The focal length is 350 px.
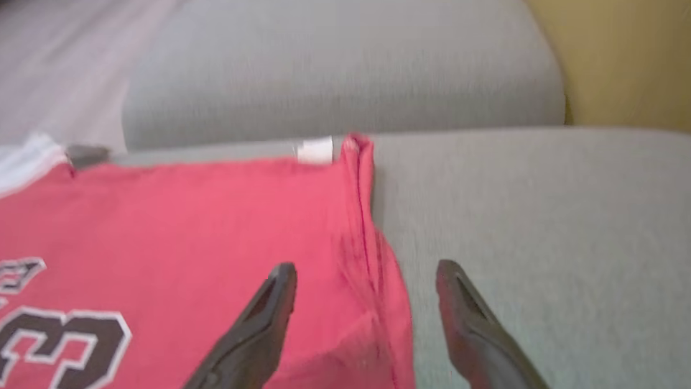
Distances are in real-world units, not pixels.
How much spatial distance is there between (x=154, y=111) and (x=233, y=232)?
305mm

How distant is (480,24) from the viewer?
0.452m

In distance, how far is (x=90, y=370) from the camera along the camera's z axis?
163 mm

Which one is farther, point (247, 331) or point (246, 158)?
point (246, 158)

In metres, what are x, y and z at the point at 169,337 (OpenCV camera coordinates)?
(-0.089, 0.072, 0.173)

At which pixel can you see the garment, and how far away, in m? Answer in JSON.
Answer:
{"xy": [187, 209], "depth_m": 0.244}

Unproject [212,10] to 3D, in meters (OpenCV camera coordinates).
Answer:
(-0.186, -0.257, 0.543)

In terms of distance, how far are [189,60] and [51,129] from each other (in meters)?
0.937

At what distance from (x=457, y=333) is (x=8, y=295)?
262 millimetres

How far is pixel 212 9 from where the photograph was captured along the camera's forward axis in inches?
21.42

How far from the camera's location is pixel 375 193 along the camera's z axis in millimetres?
240

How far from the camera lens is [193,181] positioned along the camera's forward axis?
0.269m

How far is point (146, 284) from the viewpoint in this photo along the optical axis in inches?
7.83

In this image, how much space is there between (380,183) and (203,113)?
0.928ft

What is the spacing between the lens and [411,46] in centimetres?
42.6

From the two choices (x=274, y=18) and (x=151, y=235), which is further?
(x=274, y=18)

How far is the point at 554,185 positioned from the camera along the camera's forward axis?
9.21 inches

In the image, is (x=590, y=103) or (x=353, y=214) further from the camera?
(x=590, y=103)
